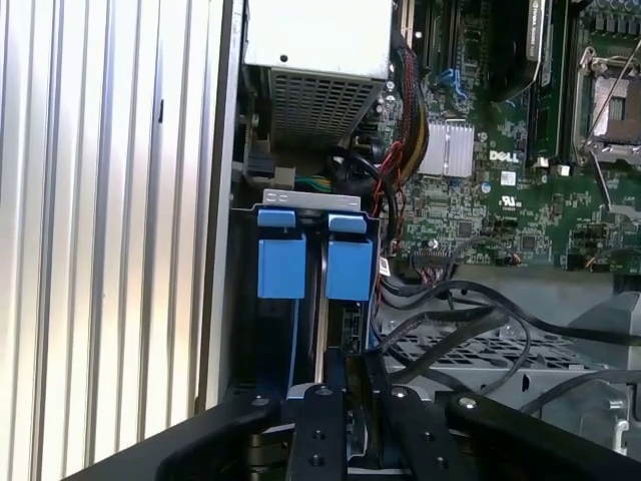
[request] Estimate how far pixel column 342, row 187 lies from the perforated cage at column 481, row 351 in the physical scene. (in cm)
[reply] Around 15.8 centimeters
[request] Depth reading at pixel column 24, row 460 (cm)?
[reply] Around 29.6 centimeters
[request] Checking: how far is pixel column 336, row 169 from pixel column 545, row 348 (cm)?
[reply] Around 21.6 centimeters
